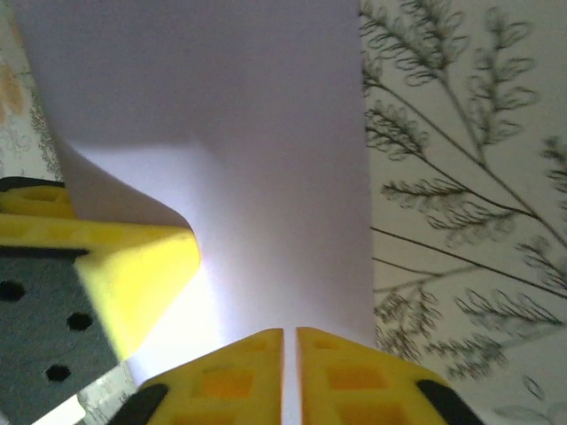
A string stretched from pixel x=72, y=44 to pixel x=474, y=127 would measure 0.10 meters.
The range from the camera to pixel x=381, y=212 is 0.08 meters.
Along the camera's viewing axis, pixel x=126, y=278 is 0.09 meters out.
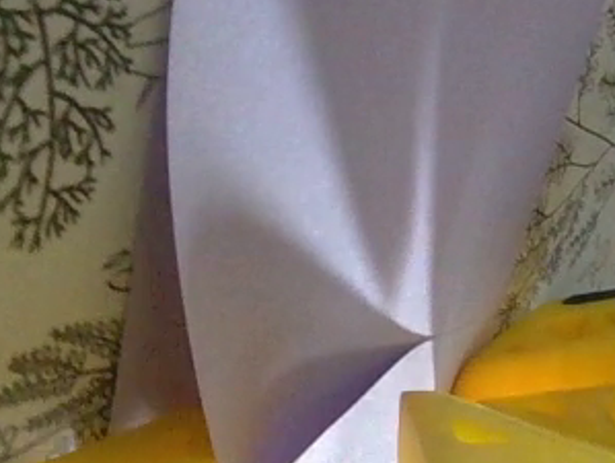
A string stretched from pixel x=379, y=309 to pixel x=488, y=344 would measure 0.05 meters.
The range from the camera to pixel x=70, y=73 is 0.07 meters.
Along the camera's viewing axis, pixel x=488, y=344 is 0.17 meters out.
